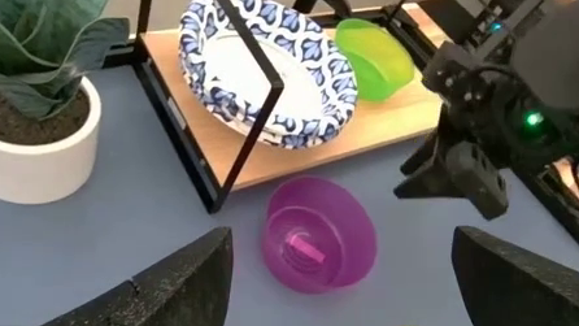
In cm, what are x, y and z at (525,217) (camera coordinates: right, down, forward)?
(35.5, 8.2, 61.5)

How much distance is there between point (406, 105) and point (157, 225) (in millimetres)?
376

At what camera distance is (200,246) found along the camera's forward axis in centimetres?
9.2

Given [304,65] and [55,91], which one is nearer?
[55,91]

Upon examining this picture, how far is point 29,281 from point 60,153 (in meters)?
0.098

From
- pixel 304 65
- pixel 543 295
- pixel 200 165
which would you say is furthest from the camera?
pixel 304 65

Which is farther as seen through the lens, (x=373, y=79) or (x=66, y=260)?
(x=373, y=79)

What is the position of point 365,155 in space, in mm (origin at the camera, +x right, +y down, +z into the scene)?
(102, -10, 560)

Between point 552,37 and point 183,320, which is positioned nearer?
point 183,320

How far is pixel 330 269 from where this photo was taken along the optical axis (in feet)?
1.399

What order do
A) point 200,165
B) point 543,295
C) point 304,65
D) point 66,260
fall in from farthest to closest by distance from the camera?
point 304,65 > point 200,165 > point 66,260 > point 543,295

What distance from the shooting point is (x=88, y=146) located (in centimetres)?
34.4

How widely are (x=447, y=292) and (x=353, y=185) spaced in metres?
0.166

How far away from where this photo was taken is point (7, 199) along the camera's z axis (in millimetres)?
341

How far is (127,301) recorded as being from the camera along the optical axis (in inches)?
2.62

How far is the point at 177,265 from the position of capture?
3.19 inches

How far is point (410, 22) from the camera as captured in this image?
2.683ft

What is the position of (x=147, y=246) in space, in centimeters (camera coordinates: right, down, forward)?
(-12.4, 7.3, 37.0)

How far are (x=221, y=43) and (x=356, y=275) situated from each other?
0.276m

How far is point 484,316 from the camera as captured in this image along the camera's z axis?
8.9cm

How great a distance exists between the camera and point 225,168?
15.38 inches

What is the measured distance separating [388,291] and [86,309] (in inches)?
16.59

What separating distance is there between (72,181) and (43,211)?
0.033 m
